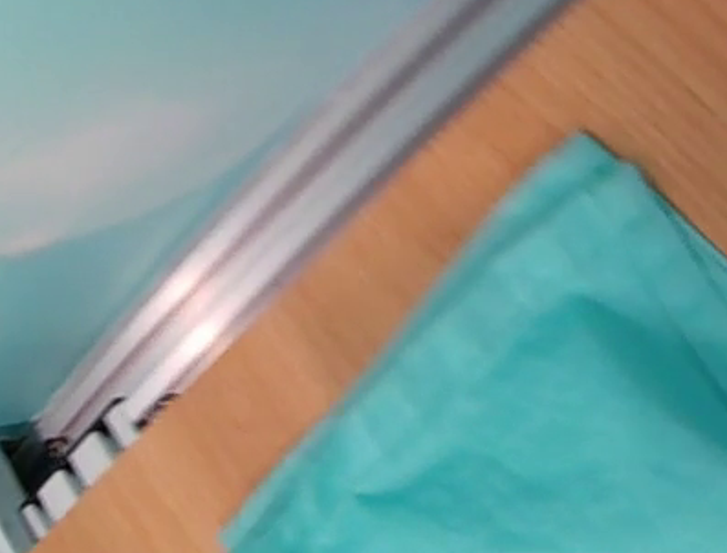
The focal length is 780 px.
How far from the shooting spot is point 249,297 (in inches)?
12.11

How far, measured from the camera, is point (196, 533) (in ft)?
0.857

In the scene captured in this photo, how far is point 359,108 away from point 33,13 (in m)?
0.146

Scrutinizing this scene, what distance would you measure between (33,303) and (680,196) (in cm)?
24.5

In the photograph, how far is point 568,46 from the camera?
228mm

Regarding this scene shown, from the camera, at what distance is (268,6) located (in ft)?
0.829

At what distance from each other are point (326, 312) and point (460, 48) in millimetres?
120

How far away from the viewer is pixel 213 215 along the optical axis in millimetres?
326

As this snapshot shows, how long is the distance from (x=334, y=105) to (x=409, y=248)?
0.097 meters

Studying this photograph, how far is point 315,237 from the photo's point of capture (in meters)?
0.270

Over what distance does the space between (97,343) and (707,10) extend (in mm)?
287

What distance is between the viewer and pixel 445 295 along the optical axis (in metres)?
0.230

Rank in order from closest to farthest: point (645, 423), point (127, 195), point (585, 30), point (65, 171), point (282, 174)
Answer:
point (645, 423) < point (585, 30) < point (65, 171) < point (127, 195) < point (282, 174)

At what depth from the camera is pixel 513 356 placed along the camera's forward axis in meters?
0.220

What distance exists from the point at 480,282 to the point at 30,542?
0.238 metres

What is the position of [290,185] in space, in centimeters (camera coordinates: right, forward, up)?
(-3.0, 31.6, 3.7)

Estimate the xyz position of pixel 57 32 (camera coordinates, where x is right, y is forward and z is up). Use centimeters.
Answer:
(-9.2, 20.6, 7.0)

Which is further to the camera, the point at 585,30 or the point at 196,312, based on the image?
the point at 196,312

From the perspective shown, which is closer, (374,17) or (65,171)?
(65,171)

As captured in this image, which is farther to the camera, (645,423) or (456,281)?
(456,281)

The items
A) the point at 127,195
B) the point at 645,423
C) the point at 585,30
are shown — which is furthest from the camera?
the point at 127,195

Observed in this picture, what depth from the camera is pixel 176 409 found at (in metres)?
0.268

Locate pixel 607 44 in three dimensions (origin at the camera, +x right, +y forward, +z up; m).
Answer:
(0.074, 0.223, 0.072)
